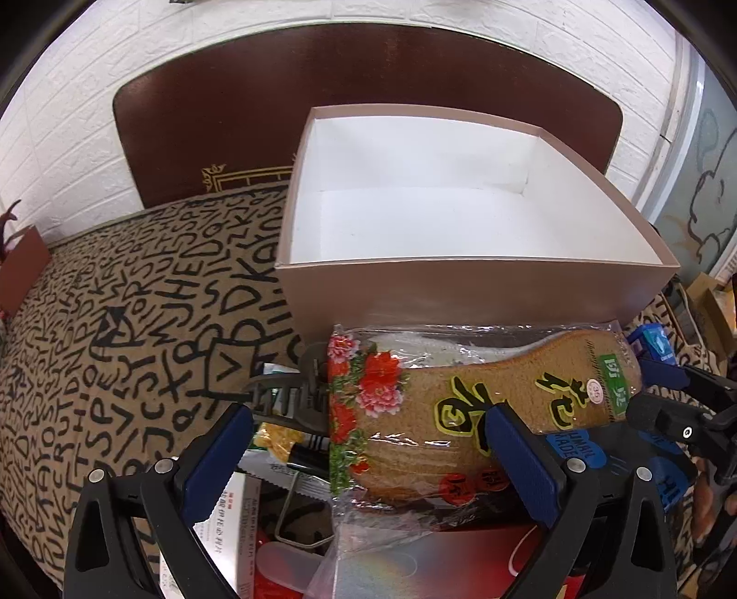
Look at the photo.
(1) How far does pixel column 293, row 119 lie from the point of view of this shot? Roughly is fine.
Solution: About 31 centimeters.
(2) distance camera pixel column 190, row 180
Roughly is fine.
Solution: About 36 centimeters.
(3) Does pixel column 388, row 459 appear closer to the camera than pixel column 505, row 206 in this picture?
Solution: Yep.
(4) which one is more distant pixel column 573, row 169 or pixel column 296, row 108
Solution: Pixel column 296, row 108.
